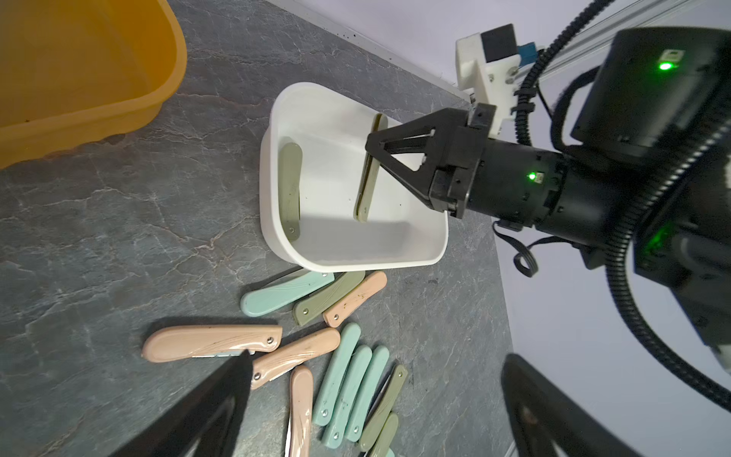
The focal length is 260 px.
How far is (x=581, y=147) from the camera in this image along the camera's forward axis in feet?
0.48

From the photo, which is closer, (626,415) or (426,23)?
(426,23)

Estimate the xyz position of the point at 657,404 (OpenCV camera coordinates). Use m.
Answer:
(0.521, 0.303, 0.461)

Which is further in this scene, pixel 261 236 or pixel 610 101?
pixel 261 236

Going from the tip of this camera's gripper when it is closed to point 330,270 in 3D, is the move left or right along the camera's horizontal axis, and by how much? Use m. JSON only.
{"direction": "left", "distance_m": 0.033}

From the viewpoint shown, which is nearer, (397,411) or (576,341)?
(397,411)

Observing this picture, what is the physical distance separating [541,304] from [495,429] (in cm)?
26.2

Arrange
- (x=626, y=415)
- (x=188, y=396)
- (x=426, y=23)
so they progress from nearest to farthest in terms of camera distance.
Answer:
(x=188, y=396)
(x=426, y=23)
(x=626, y=415)

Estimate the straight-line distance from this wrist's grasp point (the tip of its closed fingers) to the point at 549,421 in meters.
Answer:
0.06

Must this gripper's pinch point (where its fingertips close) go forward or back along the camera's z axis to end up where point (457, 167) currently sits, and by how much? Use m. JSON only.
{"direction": "forward", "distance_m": 0.070}

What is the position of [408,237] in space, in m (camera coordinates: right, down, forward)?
(0.060, 0.017, 0.378)

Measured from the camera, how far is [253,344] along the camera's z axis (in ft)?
0.74

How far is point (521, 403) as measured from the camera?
0.08 m

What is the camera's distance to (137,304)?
0.19 metres

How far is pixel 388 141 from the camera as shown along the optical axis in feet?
0.64

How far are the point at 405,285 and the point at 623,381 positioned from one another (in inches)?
19.34

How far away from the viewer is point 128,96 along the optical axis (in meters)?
0.20

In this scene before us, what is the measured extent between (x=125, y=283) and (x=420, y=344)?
0.34 m

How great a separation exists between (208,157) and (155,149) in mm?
37

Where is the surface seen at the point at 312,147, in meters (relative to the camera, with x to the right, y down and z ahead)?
(-0.066, -0.085, 0.302)

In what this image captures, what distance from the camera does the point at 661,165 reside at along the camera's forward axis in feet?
0.41

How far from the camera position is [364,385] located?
11.62 inches

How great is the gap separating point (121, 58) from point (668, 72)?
0.34 metres

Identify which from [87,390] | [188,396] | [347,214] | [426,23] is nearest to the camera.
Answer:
[188,396]

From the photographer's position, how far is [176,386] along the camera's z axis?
0.20m

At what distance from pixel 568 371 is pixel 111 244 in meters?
0.77

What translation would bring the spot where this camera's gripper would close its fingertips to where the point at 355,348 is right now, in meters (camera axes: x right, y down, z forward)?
(-0.015, 0.087, 0.210)
